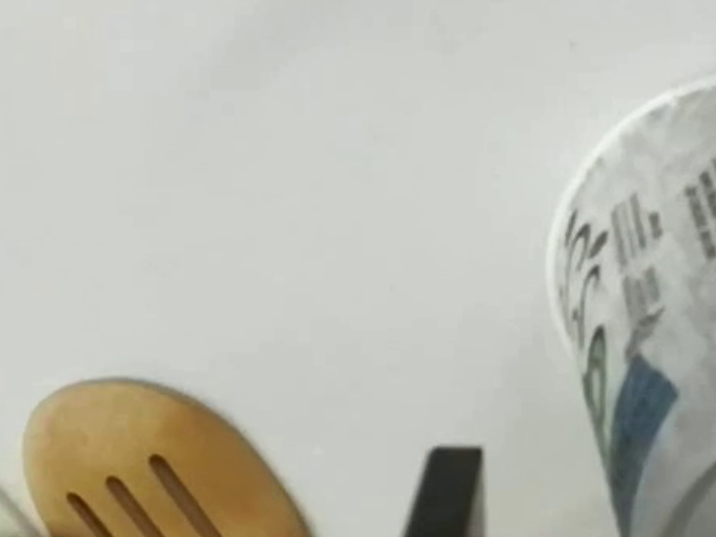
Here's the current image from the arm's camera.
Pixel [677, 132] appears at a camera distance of 9 inches.
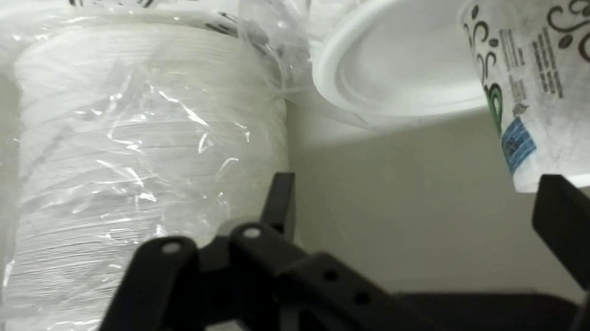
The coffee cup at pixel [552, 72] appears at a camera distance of 8 inches.
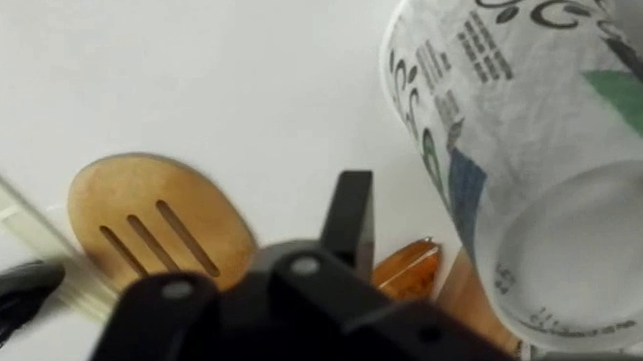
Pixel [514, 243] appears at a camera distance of 6 inches.
